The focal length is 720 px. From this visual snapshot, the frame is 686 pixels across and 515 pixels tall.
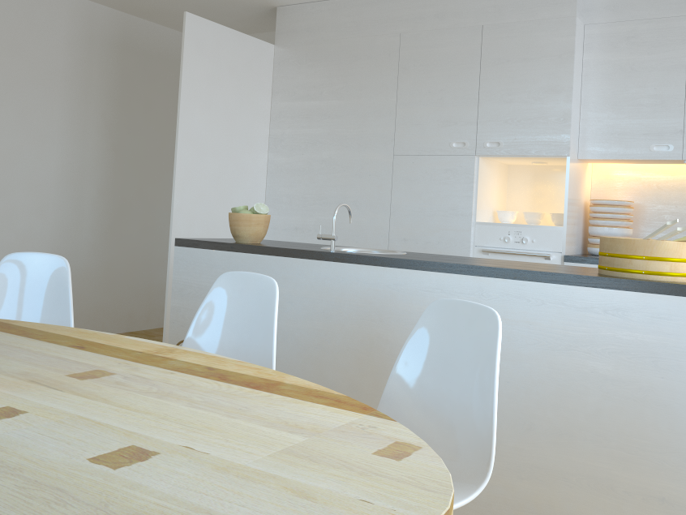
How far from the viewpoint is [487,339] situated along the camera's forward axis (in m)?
1.84

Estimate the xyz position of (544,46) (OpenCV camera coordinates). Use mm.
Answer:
(1249, -1304, 4351)

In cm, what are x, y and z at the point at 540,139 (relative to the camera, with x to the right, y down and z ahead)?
(122, -73, 438)

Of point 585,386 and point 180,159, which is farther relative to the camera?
point 180,159

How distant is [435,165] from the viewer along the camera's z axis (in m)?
4.76

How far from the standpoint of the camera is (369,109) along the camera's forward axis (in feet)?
16.5

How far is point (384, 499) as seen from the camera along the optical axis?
1006mm

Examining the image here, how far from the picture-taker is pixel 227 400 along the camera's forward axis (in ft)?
4.80

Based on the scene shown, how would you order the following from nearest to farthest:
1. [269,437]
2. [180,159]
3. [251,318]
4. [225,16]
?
[269,437] < [251,318] < [180,159] < [225,16]

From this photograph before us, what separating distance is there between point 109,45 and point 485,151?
3.26m

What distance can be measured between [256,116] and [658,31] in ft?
9.21

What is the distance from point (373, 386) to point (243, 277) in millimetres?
842

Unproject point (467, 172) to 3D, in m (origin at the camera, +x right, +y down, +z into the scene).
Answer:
(0.81, -0.55, 4.64)

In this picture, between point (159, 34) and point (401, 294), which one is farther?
point (159, 34)

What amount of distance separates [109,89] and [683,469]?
5.04 metres

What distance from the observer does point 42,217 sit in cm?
544

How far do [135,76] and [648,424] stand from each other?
16.5 feet

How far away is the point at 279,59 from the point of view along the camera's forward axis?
5437 millimetres

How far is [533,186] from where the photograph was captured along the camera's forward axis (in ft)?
16.4

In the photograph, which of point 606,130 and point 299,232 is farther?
point 299,232

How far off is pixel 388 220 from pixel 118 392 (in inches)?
142

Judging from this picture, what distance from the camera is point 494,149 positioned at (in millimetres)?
4542

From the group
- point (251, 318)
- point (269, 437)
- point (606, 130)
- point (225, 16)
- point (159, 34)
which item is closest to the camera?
point (269, 437)
